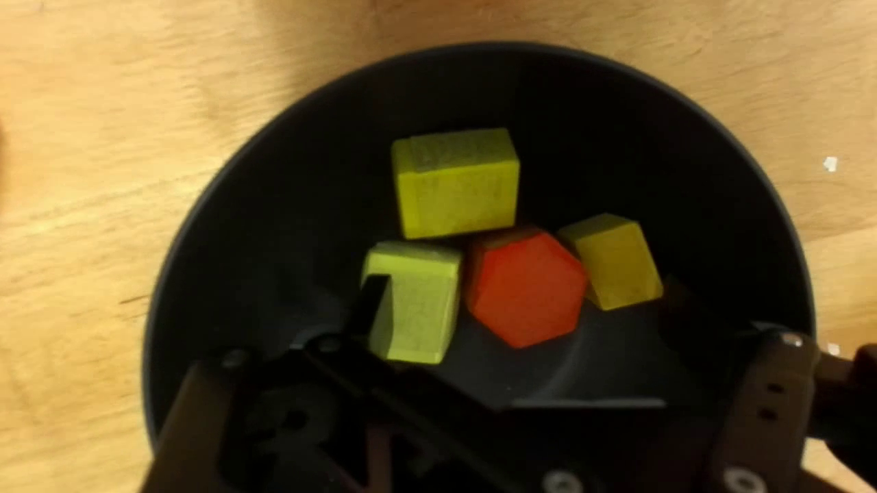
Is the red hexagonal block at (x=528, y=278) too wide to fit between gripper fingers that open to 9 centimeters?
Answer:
nope
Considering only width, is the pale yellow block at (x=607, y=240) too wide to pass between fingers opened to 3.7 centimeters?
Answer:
nope
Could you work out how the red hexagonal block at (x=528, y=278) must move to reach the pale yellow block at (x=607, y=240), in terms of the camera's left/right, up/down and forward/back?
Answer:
2.6 centimeters right, then 1.2 centimeters up, then 0.5 centimeters forward
